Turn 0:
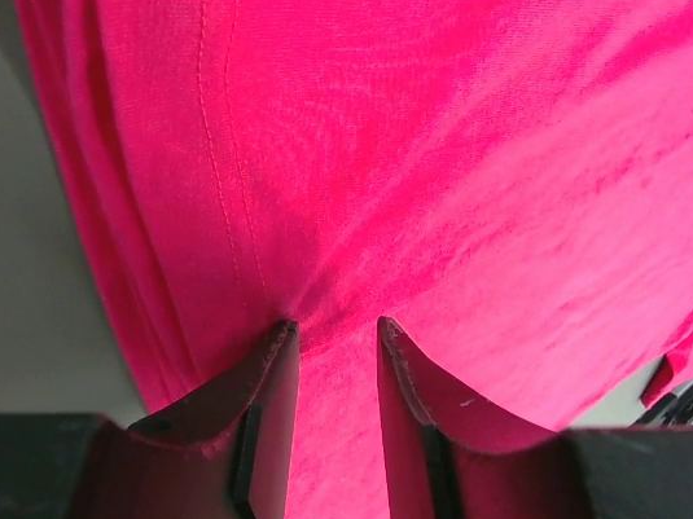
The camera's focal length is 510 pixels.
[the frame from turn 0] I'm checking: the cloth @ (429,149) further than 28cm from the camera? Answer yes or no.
No.
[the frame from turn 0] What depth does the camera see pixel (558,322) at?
Estimated at 27.2cm.
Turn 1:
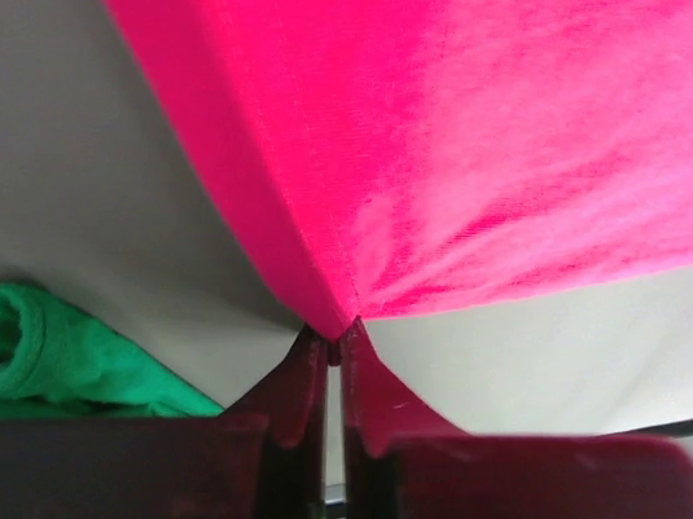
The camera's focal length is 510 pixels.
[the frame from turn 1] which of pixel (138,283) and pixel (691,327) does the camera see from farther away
Pixel (691,327), I'd say.
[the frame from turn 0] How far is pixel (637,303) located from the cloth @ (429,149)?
Roughly 26.3cm in a straight line.
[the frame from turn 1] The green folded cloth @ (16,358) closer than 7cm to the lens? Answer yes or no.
No.
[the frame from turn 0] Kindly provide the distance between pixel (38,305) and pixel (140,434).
Around 5.2cm, point to point.
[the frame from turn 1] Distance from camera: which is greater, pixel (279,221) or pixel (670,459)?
Pixel (279,221) sits farther back.
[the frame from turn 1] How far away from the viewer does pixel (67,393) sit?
12.7cm.
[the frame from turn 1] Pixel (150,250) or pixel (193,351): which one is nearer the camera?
Pixel (150,250) is in front.
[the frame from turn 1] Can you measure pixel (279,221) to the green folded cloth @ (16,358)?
It comes to 6.5cm.
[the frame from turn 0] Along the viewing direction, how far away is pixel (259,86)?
Approximately 10.9cm.
